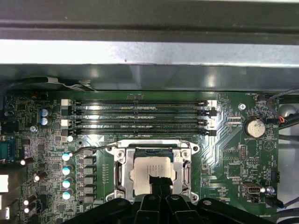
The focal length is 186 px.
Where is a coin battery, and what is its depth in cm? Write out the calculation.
Position in the image: (255, 127)
Edge pixels: (243, 127), (265, 127)
Apparent size = 265 - 243 = 22 px
Actual size ≈ 2.4 cm
Depth = focal length · actual size / apparent size = 186 · 2.4 / 22 = 20.3 cm
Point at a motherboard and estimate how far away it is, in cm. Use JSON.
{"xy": [224, 140], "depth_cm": 20.9}
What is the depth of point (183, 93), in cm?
20.0
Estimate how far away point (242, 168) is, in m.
0.211
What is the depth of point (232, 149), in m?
0.210
